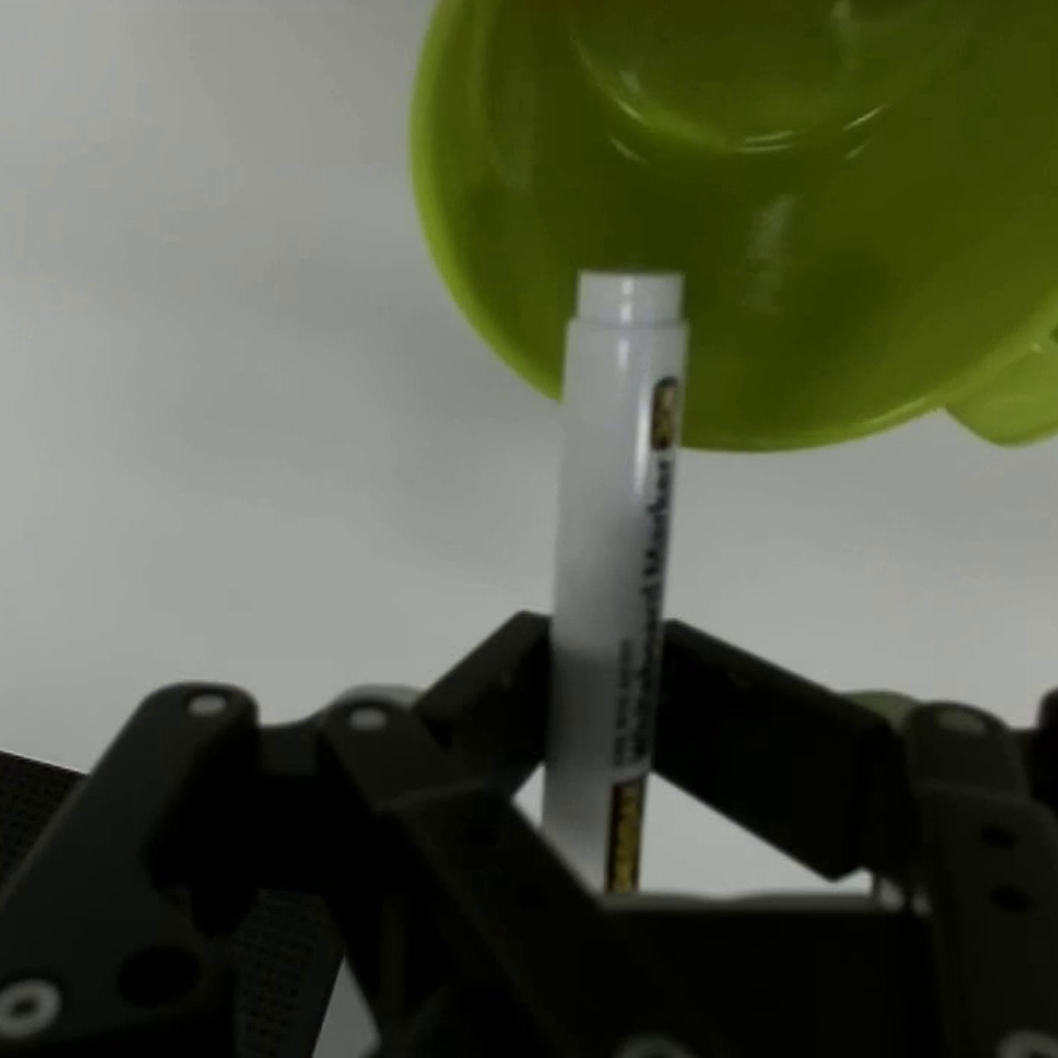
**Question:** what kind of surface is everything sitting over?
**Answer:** a plain white surface

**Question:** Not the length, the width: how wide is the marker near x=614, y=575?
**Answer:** roughly 0.6 inches

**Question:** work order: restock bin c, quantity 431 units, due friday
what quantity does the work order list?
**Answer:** 431 units

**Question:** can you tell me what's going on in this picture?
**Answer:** a black robot gripper is holding a white whiteboard marker upright near a shiny green bowl or cup on a white surface.

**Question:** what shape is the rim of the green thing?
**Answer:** round, like a circle

